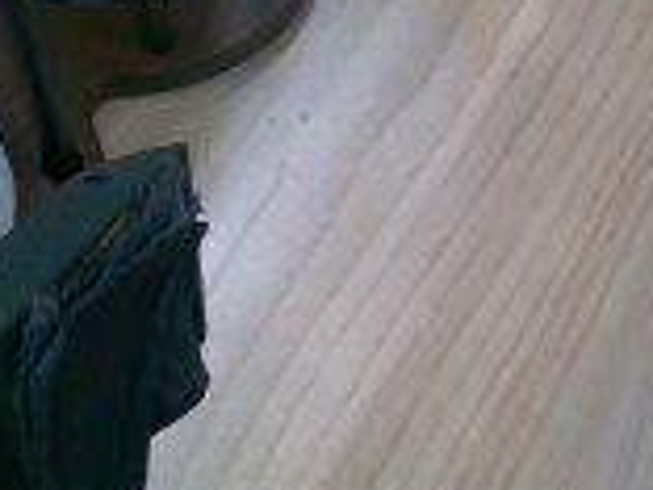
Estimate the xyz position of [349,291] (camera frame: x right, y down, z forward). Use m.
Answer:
(0.006, 0.010, 0.211)

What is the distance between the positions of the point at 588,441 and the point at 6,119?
146 millimetres

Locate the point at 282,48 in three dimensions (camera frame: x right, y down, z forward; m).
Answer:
(-0.011, -0.050, 0.234)

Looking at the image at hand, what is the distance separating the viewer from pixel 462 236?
21.8 cm

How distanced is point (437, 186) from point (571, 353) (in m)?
0.052

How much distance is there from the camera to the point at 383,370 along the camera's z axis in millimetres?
204

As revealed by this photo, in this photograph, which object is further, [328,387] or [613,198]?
[613,198]

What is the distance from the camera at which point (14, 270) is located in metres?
0.078

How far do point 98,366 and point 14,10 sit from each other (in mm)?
90

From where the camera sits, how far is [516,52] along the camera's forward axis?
24.1cm

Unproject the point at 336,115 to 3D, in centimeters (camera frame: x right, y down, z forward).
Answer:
(0.3, -3.3, 22.8)

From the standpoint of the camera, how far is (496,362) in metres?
0.207

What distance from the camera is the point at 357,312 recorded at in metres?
0.209

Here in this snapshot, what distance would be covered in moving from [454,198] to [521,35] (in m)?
0.055

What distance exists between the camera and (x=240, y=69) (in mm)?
231

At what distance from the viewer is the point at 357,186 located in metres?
0.221

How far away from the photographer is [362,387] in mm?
202

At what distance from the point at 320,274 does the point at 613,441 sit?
77mm
